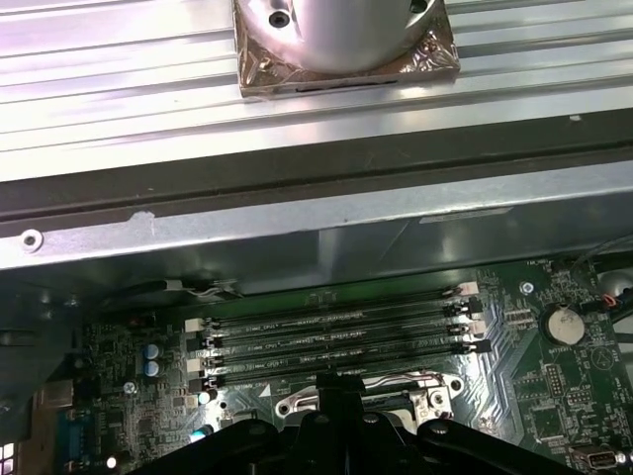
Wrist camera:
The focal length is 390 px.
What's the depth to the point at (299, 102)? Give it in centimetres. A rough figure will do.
roughly 28 centimeters
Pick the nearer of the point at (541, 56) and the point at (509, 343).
the point at (509, 343)
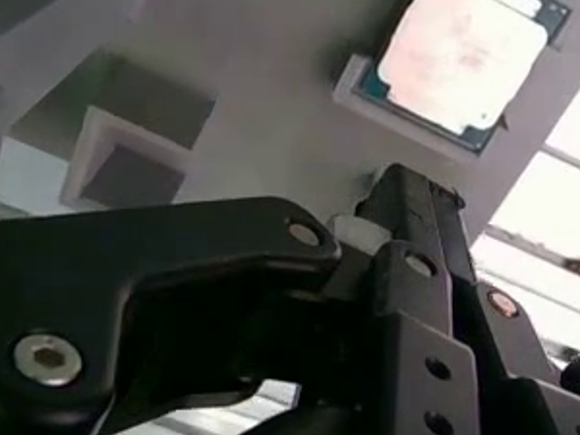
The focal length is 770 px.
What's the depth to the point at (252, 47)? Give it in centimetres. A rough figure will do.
roughly 26 centimeters
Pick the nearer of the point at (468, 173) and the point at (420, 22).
the point at (420, 22)
